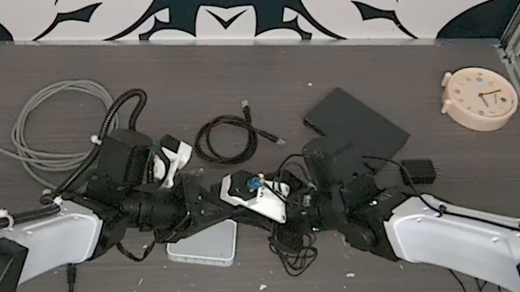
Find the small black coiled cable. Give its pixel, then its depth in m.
(231, 139), 1.096 m
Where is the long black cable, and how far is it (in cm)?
(72, 267), 92.3 cm
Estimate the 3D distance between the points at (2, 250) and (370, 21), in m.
0.968
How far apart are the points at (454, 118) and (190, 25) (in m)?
0.543
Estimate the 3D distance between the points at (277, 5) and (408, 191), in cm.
63.1
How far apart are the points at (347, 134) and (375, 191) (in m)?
0.370
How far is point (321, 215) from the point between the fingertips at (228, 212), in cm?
16.4
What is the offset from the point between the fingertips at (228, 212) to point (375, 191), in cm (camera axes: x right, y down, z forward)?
17.3, -5.2, -14.4
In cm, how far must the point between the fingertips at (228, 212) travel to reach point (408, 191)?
28.1
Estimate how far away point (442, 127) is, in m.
1.114
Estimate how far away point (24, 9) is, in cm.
122.6
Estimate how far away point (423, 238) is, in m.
0.622
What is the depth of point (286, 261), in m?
0.934
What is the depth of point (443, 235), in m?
0.593
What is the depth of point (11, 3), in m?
1.218
